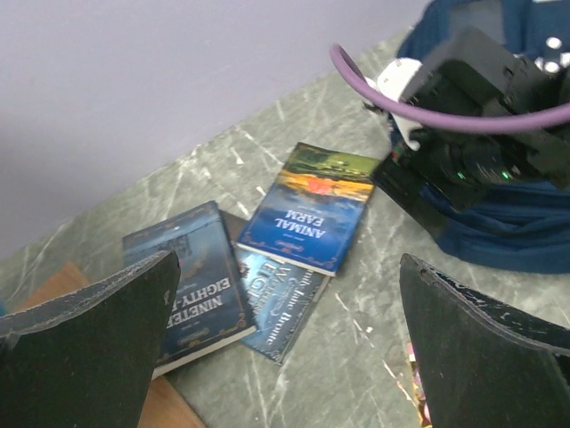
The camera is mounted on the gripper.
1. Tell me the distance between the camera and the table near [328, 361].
It's 44.9 centimeters away.
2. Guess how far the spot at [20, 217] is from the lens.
64.6 centimeters, roughly.
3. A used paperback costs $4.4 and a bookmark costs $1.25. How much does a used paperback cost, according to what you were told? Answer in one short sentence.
A used paperback costs $4.4.
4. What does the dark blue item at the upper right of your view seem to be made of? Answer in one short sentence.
It seems to be made of fabric.
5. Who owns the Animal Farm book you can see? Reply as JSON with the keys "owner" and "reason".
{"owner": null, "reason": "The photo doesn't show who owns the book."}
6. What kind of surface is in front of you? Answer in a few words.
A grey, marble-patterned surface
